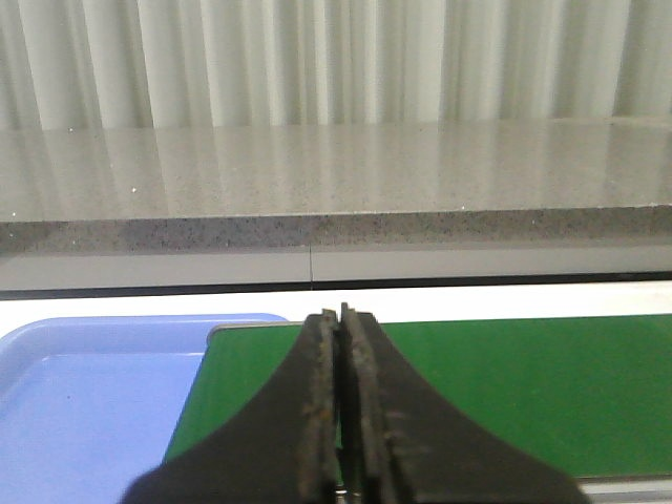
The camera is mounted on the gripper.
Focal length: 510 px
- est. distance the surface at (x=377, y=375) to the surface at (x=138, y=86): 107.2 centimetres
- the surface at (x=356, y=271) → the surface at (x=396, y=198) length: 9.6 centimetres
- camera-to-surface at (x=212, y=412) distance: 30.7 centimetres
- the surface at (x=247, y=257) depth: 58.3 centimetres
